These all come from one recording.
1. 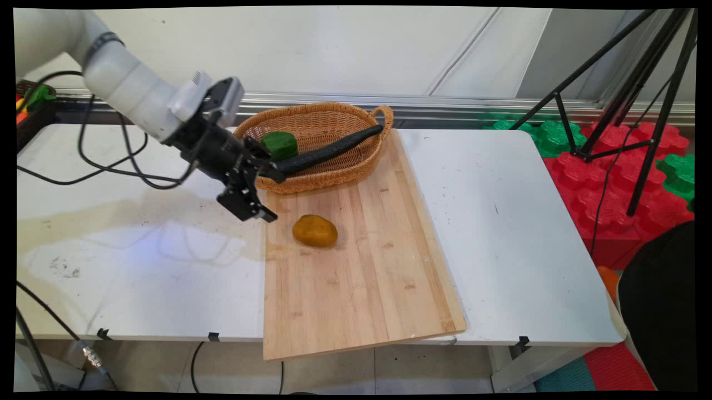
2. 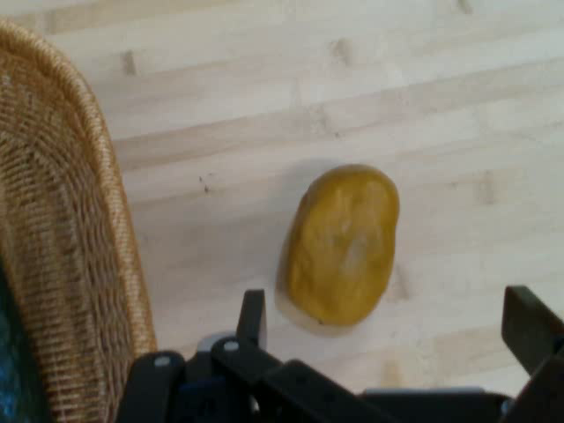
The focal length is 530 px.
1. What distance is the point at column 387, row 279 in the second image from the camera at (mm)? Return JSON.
{"estimate_mm": 290}
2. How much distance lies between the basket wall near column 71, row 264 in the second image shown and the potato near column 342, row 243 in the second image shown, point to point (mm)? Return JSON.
{"estimate_mm": 169}
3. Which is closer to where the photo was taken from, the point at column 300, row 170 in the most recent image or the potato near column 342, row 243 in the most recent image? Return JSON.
{"estimate": "potato near column 342, row 243 in the most recent image"}
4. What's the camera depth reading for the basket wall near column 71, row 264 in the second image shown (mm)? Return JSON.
{"estimate_mm": 331}
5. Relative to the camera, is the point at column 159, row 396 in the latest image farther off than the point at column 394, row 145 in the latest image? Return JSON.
{"estimate": false}
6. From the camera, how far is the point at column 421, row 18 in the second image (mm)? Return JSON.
{"estimate_mm": 396}
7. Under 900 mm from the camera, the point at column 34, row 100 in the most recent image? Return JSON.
{"estimate": true}
